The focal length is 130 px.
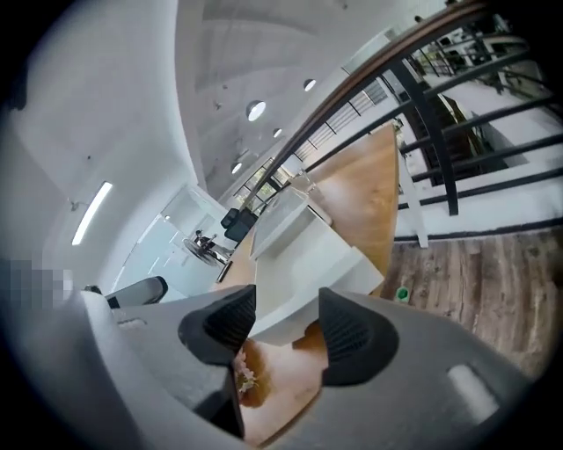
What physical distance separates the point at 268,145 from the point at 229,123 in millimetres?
2617

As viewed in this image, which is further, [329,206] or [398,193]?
[329,206]

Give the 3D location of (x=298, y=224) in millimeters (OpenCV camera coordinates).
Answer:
(32, 3, 291)

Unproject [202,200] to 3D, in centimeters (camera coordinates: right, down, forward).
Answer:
(-202.3, -55.9, 299.6)

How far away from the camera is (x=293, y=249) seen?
30.1 cm

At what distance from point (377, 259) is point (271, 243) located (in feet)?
0.665

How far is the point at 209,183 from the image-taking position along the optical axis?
188.90 inches

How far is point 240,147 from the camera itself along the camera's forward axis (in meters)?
5.235

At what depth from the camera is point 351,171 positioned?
37.0 centimetres

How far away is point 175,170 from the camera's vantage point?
2.518 metres

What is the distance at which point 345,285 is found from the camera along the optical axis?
124mm

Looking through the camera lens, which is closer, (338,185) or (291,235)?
(291,235)

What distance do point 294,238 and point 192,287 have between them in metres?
3.391

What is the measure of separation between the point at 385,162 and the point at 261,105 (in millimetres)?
3177

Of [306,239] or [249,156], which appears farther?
[249,156]

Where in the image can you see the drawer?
[309,262]

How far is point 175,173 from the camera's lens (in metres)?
2.524

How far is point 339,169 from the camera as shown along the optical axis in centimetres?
45.2
